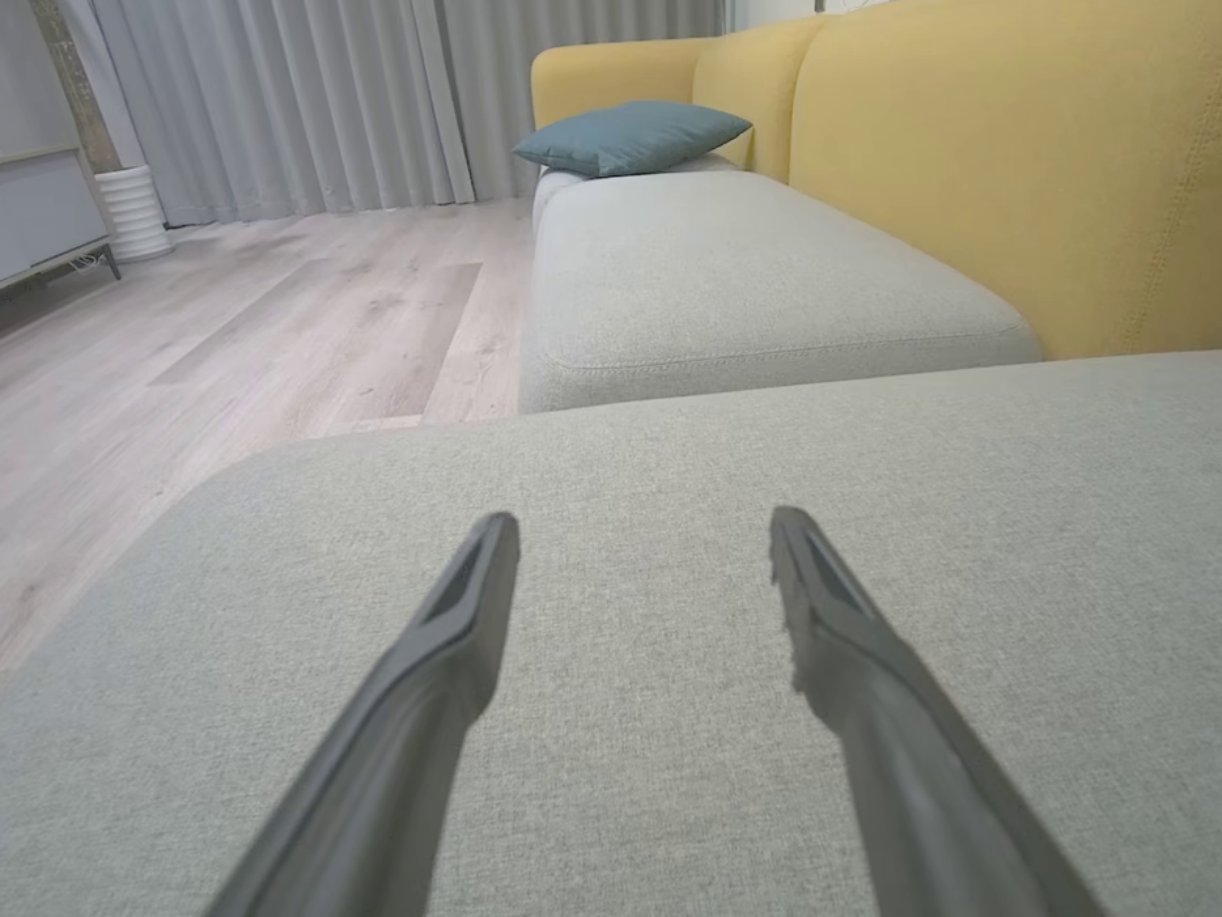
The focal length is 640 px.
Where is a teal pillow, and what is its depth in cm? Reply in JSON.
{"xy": [637, 136], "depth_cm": 158.9}
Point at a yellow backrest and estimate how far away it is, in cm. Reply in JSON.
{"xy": [1149, 143], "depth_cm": 56.8}
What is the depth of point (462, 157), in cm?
338.1
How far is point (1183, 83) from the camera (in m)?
0.54
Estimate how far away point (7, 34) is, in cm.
231.9
